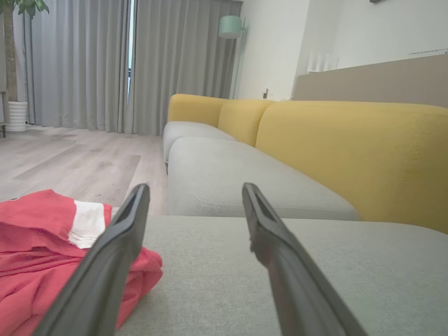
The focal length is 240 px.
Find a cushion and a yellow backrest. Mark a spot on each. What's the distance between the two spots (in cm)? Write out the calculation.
Cushion: pixel (214, 164), depth ≈ 93.0 cm
Yellow backrest: pixel (393, 153), depth ≈ 69.5 cm
Gap in the image plane ≈ 52.0 cm
Depth gap = 93.0 - 69.5 = 23.5 cm
Distance = √(gap in the image plane² + depth gap²) = √(52.0² + 23.5²) = 57.1 cm
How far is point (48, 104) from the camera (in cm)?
329.8
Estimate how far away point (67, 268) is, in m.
0.195
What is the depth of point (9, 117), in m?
2.428
